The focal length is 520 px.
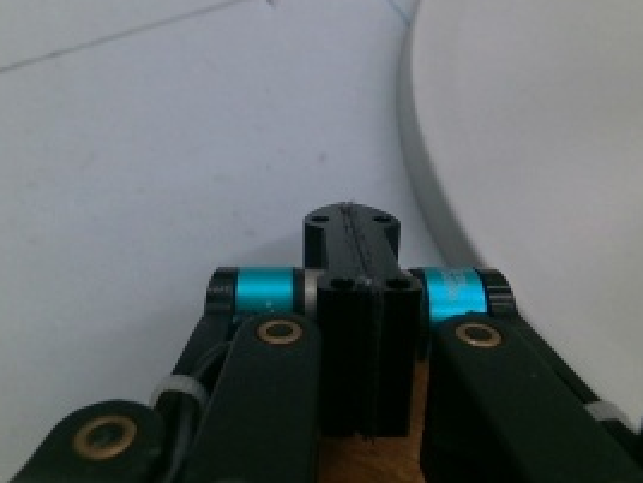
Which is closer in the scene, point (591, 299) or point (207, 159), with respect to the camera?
point (591, 299)

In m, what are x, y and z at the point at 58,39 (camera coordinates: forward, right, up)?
(0.141, -0.074, 0.057)

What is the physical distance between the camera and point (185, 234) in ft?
0.38

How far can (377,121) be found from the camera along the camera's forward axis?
13.4 cm

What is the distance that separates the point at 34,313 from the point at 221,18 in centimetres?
9.6

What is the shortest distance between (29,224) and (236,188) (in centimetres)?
4.8

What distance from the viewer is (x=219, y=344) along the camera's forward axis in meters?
0.07

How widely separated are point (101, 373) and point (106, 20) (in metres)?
0.10

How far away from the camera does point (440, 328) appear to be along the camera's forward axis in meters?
0.07

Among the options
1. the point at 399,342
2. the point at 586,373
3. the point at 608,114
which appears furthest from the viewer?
the point at 608,114

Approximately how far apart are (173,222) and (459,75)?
77 mm

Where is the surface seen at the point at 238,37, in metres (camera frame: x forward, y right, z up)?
(0.145, -0.024, 0.058)

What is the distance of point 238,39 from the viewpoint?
0.14 m

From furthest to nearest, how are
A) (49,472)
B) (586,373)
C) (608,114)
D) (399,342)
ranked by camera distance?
(608,114) → (586,373) → (399,342) → (49,472)

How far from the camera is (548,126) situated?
12.2 cm

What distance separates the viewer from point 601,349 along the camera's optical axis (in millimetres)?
99

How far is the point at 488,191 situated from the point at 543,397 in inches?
2.57

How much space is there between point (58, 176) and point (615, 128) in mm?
132

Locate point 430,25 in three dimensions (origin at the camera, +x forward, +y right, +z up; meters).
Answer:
(0.136, 0.028, 0.056)

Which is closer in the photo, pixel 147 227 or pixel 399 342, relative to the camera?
pixel 399 342

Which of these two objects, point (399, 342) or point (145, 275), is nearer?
point (399, 342)

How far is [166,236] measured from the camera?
4.56 inches

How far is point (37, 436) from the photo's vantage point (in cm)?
9.5
